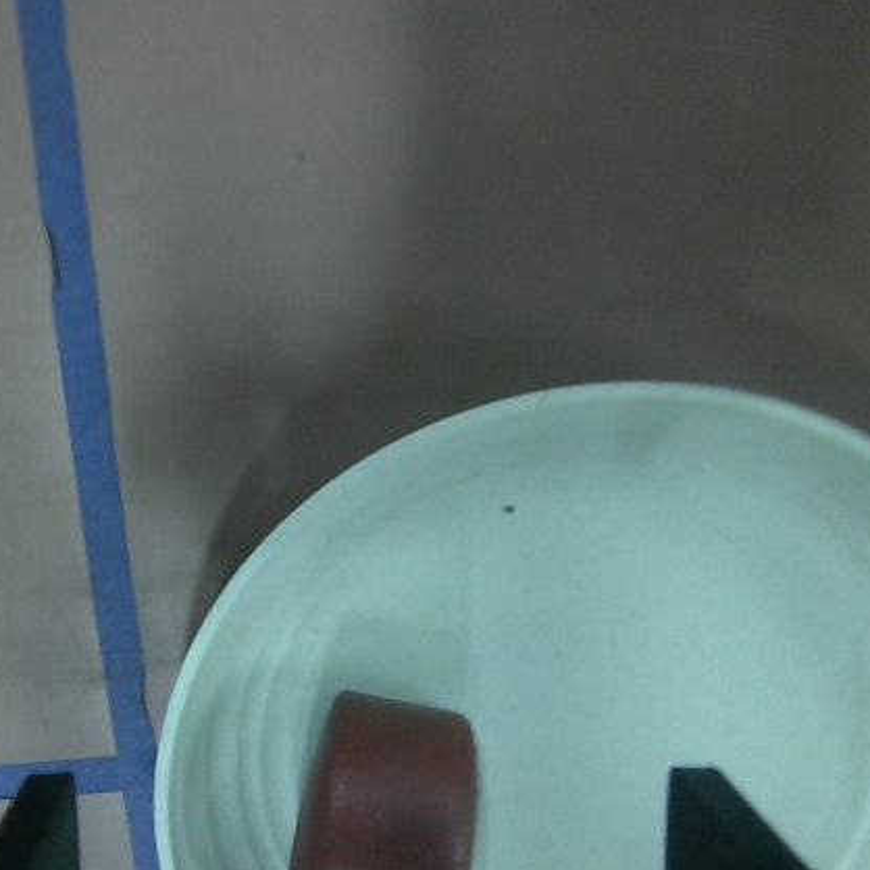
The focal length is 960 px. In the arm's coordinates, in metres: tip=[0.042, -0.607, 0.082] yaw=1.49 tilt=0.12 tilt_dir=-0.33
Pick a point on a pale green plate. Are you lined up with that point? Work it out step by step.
Pale green plate: pixel (644, 577)
Going straight down, the gripper lands at: (352, 625)
Error right in the picture ≈ 0.067 m
Error up in the picture ≈ 0.011 m
Picture right, in the arm's axes = (cos(yaw), sin(yaw)) = (cos(1.49), sin(1.49)) = (0.081, 0.997)
Picture up, in the arm's axes = (-sin(yaw), cos(yaw)) = (-0.997, 0.081)
Move = error right · picture right + error up · picture up = 0.067 · (0.081, 0.997) + 0.011 · (-0.997, 0.081) = (-0.006, 0.068) m
Goal = tip + move = (0.042, -0.607) + (-0.006, 0.068) = (0.036, -0.539) m
Length of the move = √((-0.006)² + 0.068²) = 0.068 m
Lined up (within 0.02 m)? 0.068 ≥ 0.02, so no
